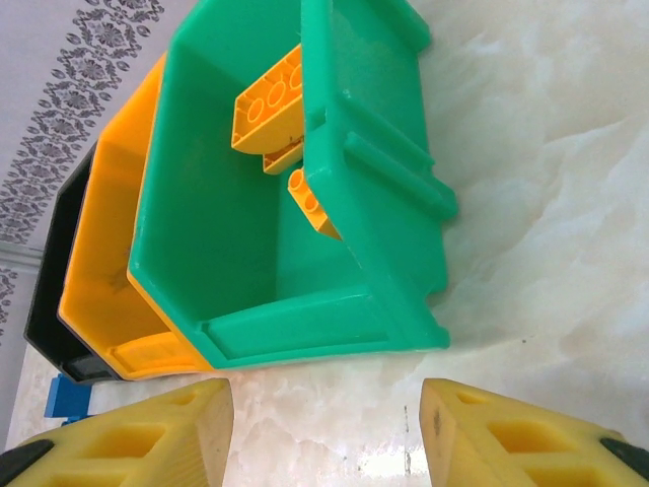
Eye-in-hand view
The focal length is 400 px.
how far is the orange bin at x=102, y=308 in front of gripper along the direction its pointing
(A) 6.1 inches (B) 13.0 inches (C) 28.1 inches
A
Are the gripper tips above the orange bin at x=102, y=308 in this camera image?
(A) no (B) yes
A
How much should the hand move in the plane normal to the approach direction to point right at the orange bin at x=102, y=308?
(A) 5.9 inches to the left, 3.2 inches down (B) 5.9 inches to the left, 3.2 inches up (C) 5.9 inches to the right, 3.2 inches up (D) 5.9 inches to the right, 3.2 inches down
A
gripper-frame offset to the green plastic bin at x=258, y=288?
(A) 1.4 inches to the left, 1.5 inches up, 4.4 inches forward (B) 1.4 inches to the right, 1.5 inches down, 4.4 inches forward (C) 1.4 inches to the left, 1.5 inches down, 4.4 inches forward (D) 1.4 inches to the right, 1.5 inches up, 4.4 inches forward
C
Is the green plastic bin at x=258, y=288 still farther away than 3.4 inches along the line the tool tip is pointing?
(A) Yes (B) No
A
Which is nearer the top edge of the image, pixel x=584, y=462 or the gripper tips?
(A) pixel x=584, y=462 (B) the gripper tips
B
